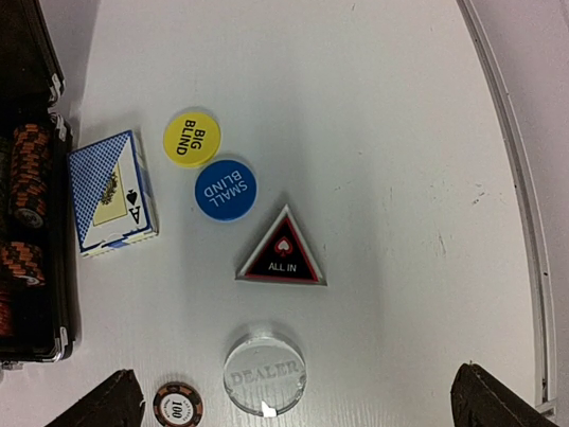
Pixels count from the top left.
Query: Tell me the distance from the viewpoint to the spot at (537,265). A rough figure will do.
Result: ~30 cm
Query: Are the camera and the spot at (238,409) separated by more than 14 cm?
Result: Yep
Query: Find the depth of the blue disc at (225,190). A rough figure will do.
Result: ~29 cm
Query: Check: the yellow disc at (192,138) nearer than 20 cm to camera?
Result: Nope
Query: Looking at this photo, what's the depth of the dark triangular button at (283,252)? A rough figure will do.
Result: ~28 cm
